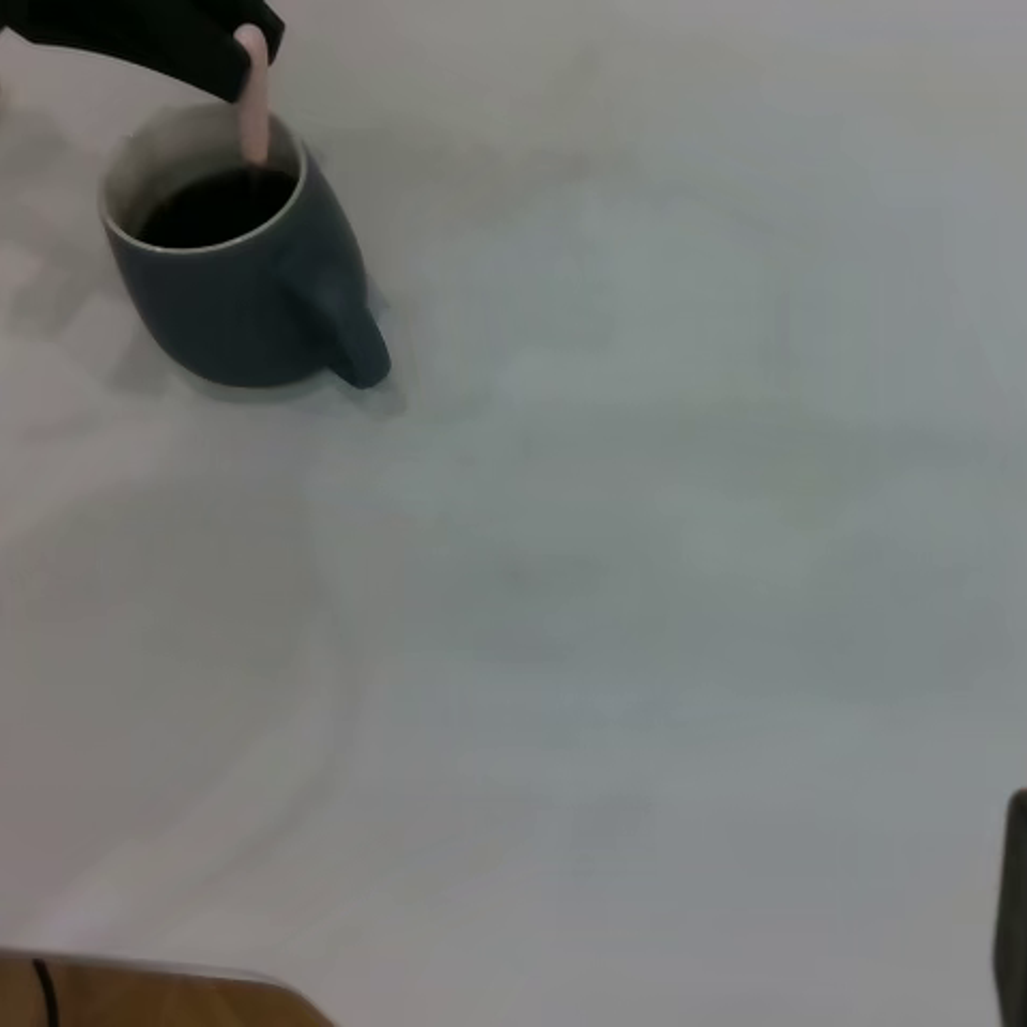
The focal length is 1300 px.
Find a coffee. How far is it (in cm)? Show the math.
Location: (230, 204)
Endpoints: (139, 240), (294, 178)
Size in pixels = sqrt((294 - 139)^2 + (240 - 178)^2) = 167 px
Physical size: about 6.8 cm
Distance from the camera = focal length * physical size / size in pixels = 1300 * 6.8 / 167 = 52.9 cm
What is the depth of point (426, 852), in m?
0.476
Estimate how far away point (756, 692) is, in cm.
50.6
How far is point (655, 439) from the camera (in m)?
0.564
